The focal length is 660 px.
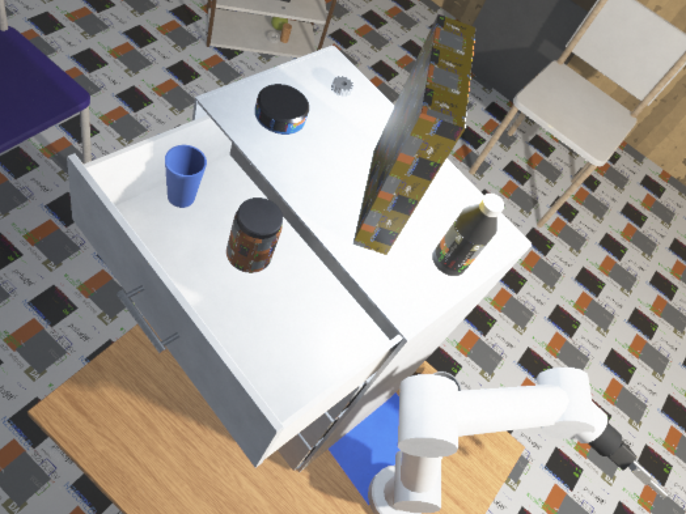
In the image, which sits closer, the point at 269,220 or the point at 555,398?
the point at 269,220

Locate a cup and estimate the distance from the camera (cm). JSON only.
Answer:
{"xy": [185, 165], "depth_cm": 110.7}

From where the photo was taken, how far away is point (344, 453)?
59.79 inches

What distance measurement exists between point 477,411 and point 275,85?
0.622 m

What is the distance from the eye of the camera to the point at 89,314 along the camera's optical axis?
7.098 feet

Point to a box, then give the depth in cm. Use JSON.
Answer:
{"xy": [418, 134], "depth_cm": 77.6}

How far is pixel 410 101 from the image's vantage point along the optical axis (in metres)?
0.859

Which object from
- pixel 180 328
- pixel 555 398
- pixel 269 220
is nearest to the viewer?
pixel 180 328

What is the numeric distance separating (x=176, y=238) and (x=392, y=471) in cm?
74.8

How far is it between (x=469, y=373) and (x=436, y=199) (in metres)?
1.495

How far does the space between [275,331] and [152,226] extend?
0.269 meters

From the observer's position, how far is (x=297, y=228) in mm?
1155

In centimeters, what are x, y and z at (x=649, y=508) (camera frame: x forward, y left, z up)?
(235.3, -106.8, -87.3)

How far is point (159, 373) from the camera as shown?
1.497 meters

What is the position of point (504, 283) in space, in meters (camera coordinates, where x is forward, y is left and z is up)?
(2.709, -0.656, -0.105)

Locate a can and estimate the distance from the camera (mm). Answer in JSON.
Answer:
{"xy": [282, 109], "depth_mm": 1034}

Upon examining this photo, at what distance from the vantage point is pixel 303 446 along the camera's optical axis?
135.0 cm

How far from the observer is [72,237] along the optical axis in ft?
7.513

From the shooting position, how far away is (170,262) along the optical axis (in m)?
1.067

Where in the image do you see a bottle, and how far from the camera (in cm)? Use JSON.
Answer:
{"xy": [468, 236], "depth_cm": 91.5}

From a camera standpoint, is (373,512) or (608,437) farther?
(373,512)
